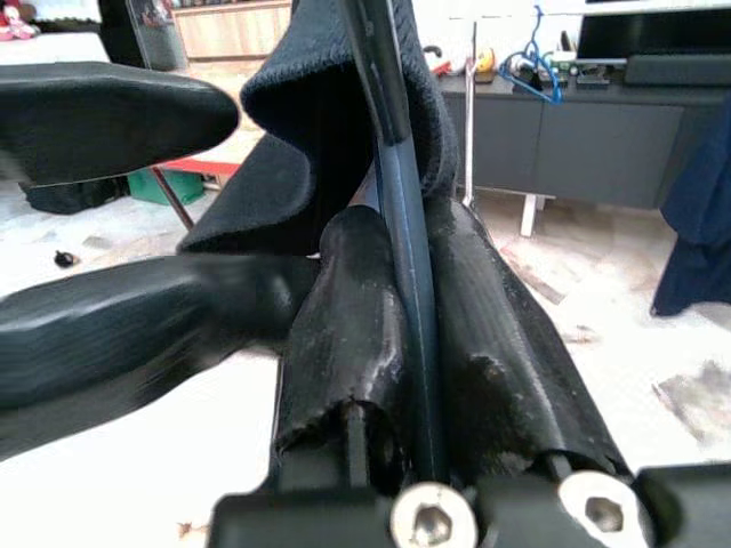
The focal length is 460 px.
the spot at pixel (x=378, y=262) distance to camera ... 69mm.
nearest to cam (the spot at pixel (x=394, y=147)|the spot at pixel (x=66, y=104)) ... The spot at pixel (x=394, y=147).
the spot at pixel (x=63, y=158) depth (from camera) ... 117mm.
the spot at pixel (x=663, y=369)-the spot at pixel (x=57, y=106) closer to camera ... The spot at pixel (x=57, y=106).
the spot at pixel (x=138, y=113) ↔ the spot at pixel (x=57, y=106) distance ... 18mm.
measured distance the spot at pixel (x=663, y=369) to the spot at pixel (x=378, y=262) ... 1248mm.
